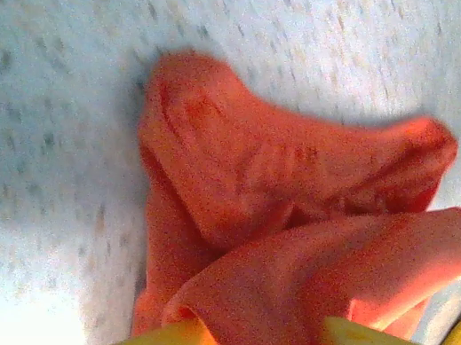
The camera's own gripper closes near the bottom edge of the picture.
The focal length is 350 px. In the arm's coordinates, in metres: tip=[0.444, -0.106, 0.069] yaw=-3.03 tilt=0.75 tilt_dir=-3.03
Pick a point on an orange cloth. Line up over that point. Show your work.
Orange cloth: pixel (287, 217)
Spot straight below the gripper: (267, 334)
Offset right in the image ≈ 0.048 m
Offset up in the image ≈ 0.003 m
Image right, in the arm's axes = (cos(yaw), sin(yaw)) = (cos(-3.03), sin(-3.03)) = (-0.994, -0.111)
Image up, in the arm's axes = (-sin(yaw), cos(yaw)) = (0.111, -0.994)
Move = offset right × image right + offset up × image up = 0.048 × (-0.994, -0.111) + 0.003 × (0.111, -0.994) = (-0.047, -0.008) m
Target = tip + move = (0.444, -0.106) + (-0.047, -0.008) = (0.397, -0.114) m
Length of the move = √((-0.047)² + (-0.008)²) = 0.048 m
Lined up to begin with (within 0.02 m)? 0.048 ≥ 0.02, so no
